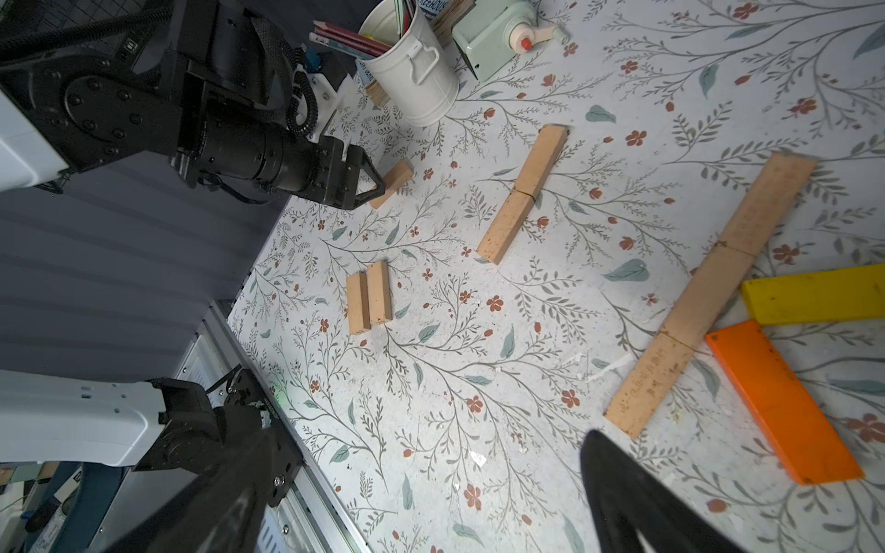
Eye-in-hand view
Prompt: What's the remaining forward stroke to the mint green pencil sharpener near <493, 36> in centimeters?
Response: 38.1cm

Prompt: Distance, please: fingertips to the orange block near <780, 401>. I need it in centimeters.
Response: 24.5cm

Prompt: distance left right from fingers to the mint green pencil sharpener near <493, 36> in centimeters?
Response: right 7.3cm

Prompt: Up or down in the image to point at the mint green pencil sharpener near <493, 36>?
Response: up

